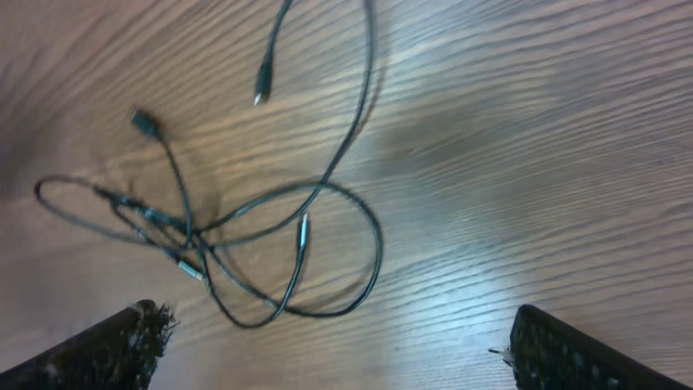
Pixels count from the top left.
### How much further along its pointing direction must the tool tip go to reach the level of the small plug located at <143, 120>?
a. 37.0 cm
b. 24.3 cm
b.

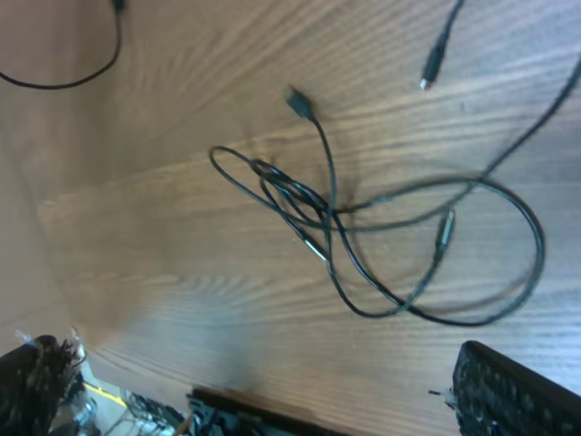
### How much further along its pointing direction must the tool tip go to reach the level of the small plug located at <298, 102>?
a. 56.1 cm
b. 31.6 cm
b.

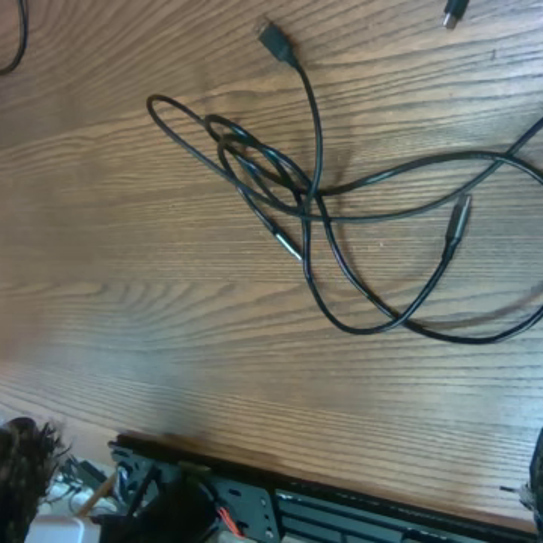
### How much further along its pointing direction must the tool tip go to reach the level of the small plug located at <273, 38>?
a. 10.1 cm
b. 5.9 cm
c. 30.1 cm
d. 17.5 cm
c.

